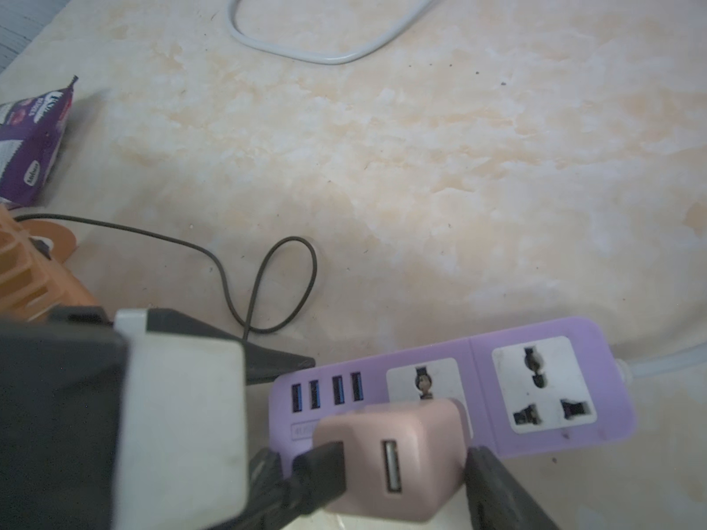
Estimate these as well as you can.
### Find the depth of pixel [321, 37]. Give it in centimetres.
27.5 cm

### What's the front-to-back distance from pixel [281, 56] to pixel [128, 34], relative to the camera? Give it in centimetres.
8.0 cm

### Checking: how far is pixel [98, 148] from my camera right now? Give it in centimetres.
29.6 cm

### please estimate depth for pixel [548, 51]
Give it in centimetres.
20.8 cm

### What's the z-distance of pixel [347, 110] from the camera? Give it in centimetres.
23.6 cm

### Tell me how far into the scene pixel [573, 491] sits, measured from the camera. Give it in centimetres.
12.2 cm

